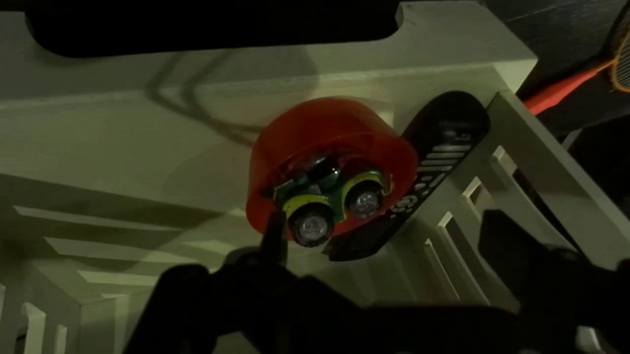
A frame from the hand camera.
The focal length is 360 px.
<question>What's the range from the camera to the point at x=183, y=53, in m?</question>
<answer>0.217 m</answer>
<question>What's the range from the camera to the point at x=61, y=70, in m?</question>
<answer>0.196 m</answer>
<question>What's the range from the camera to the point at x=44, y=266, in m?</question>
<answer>0.288 m</answer>
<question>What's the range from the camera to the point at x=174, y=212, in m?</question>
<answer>0.281 m</answer>
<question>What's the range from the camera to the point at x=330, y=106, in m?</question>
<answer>0.226 m</answer>
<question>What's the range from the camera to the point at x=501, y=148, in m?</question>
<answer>0.295 m</answer>
